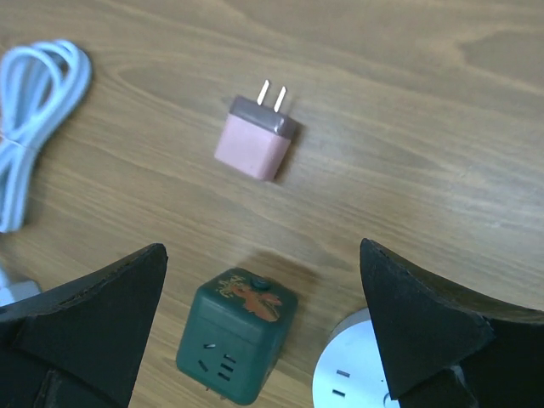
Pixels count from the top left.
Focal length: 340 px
Point [468, 70] has a depth from the camera of 200 mm.
Point [99, 18] has a depth from the camera of 273 mm.
Point [175, 308] has a depth from the camera of 272 mm.
Point [312, 87] has a depth from the camera of 228 mm.
Point [438, 278] has a depth from the camera of 99 mm.
